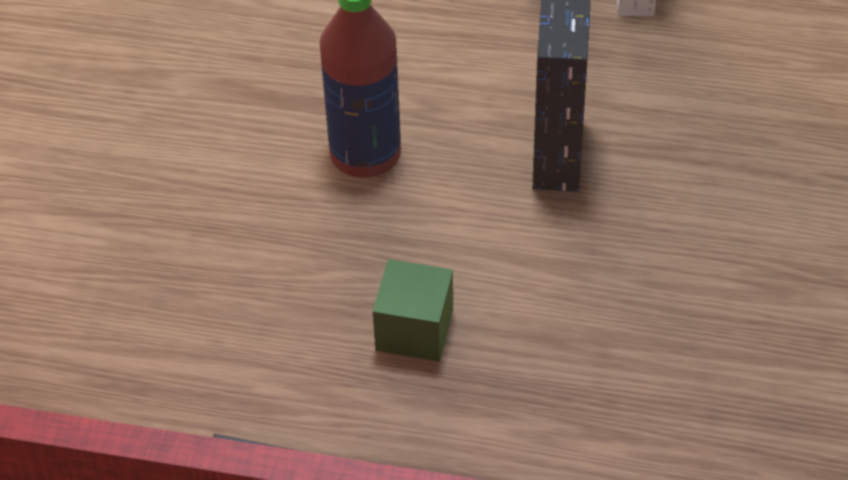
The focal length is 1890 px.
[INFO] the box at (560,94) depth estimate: 1.67 m.
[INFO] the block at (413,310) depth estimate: 1.62 m.
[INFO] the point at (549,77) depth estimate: 1.66 m.
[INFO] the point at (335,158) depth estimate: 1.79 m.
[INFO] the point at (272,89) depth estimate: 1.87 m.
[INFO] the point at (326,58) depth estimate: 1.69 m.
